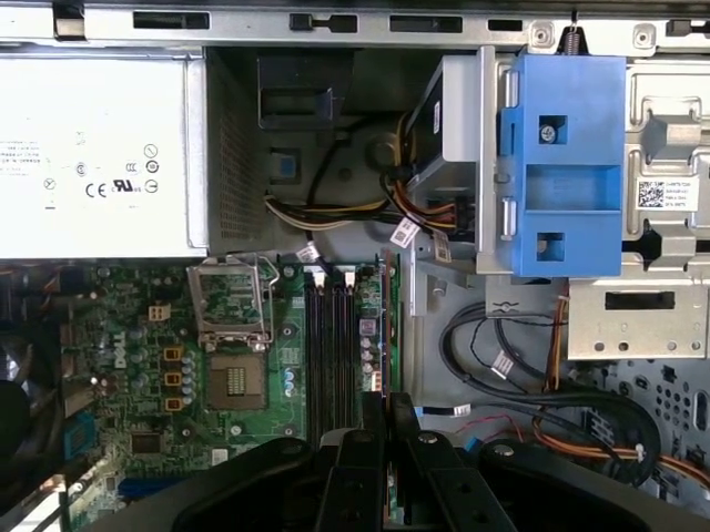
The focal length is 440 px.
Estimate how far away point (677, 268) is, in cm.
17.4
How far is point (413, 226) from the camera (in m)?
0.287
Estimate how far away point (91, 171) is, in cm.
16.8
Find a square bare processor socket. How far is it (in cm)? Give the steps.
Position in the image: (235, 382)
Edges: (209, 382), (264, 382)
Size in the image = 264 - 209 = 55 px
Physical size: about 4.0 cm
Distance from the camera = focal length * physical size / size in the image = 440 * 4.0 / 55 = 32.0 cm
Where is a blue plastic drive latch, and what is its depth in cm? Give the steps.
Position in the image: (560, 167)
Edges: (560, 276), (563, 55)
Size in the image = sqrt((563 - 560)^2 + (276 - 55)^2) = 221 px
Physical size: about 8.1 cm
Distance from the camera = focal length * physical size / size in the image = 440 * 8.1 / 221 = 16.1 cm
